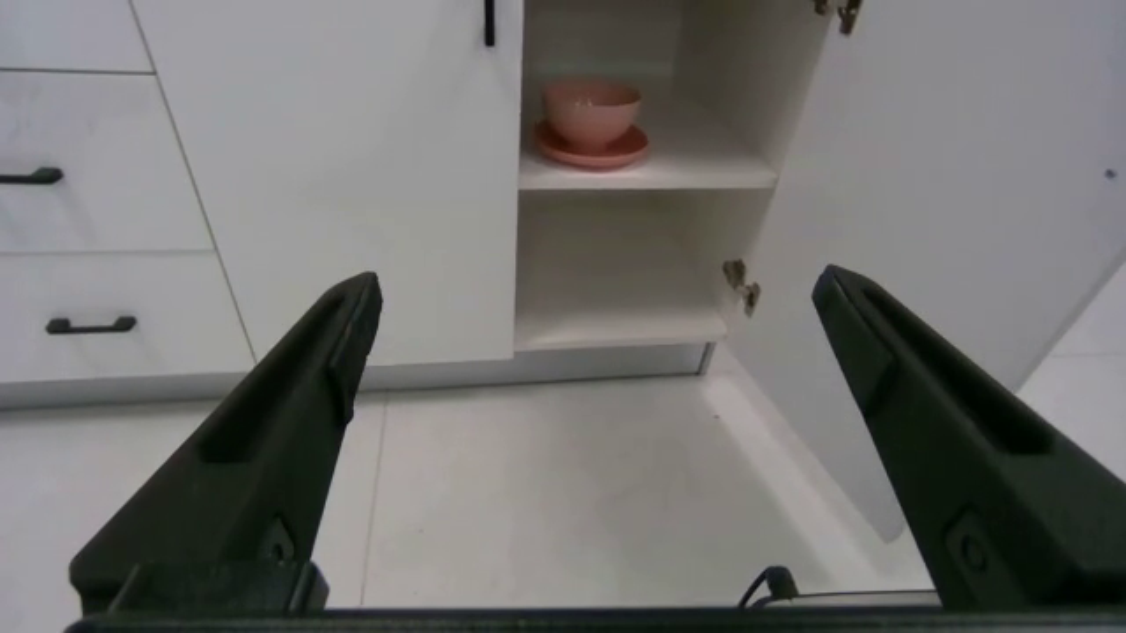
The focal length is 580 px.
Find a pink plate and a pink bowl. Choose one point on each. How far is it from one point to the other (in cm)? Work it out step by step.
Pink plate: pixel (627, 148), depth: about 83.8 cm
Pink bowl: pixel (604, 116), depth: about 80.3 cm
Difference across the image: about 4.9 cm
Depth difference = 83.8 - 80.3 = 3.5 cm
Straight-line distance = sqrt(difference across the image^2 + depth difference^2) = sqrt(4.9^2 + 3.5^2) = 6.0 cm
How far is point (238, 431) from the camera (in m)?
0.086
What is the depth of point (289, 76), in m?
0.643
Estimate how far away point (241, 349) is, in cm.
85.3
